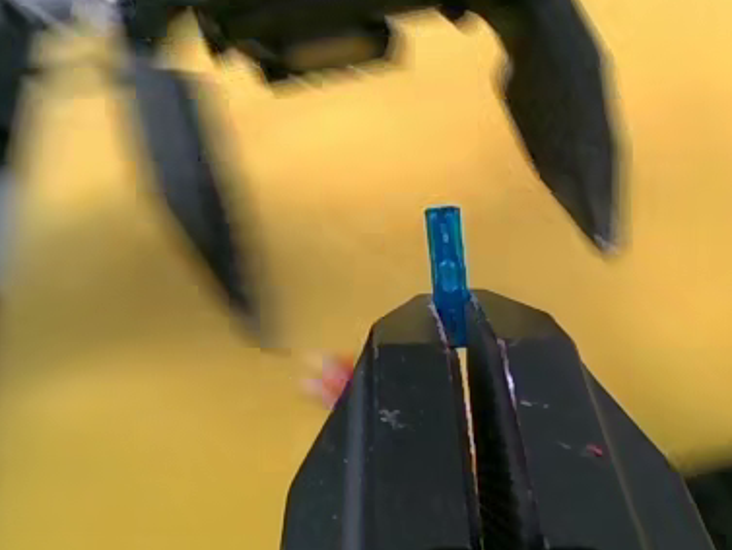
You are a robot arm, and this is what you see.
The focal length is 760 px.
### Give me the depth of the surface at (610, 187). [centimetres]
14.7 cm

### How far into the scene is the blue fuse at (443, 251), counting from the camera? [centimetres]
10.3 cm

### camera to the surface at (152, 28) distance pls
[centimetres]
14.9 cm

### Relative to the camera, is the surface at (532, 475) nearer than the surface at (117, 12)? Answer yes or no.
Yes

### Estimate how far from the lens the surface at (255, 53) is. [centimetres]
17.3 cm

